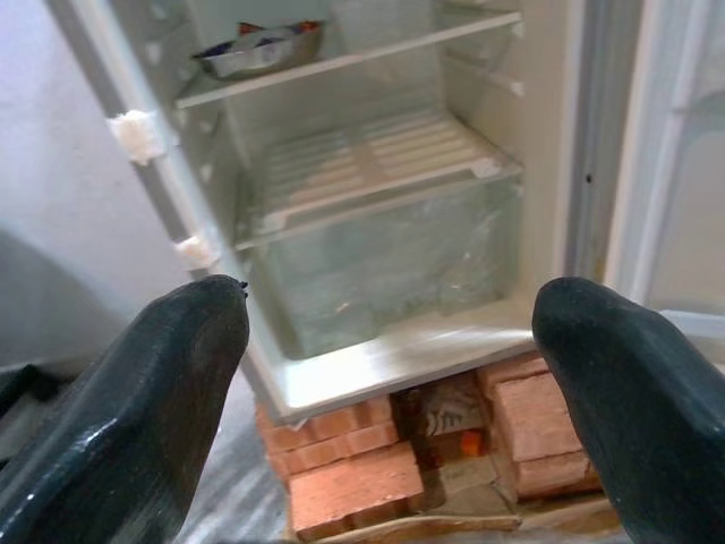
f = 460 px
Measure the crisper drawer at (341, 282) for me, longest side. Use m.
0.367 m
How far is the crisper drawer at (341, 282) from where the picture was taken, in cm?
65.3 cm
